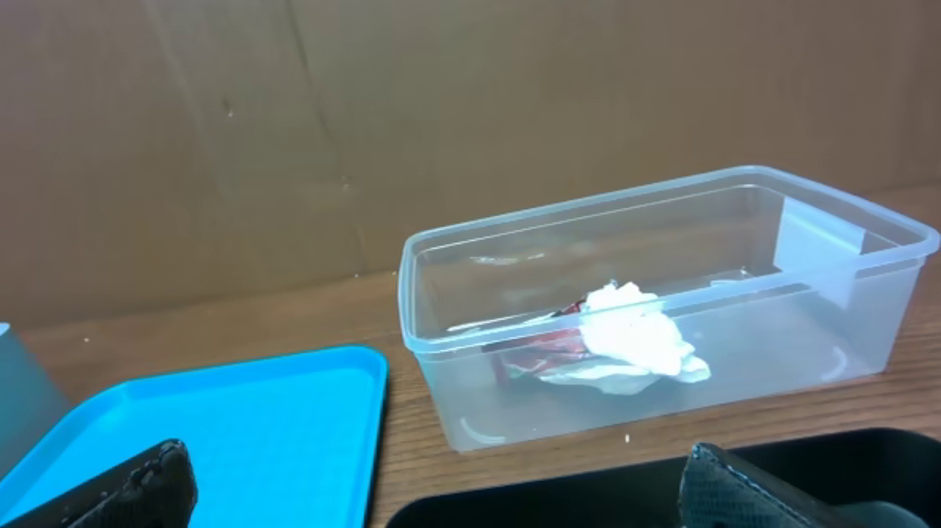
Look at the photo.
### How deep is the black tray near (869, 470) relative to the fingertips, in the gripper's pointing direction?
About 120 millimeters

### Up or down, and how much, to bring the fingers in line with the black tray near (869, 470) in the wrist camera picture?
Down by 119 millimeters

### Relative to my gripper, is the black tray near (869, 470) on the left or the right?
Right

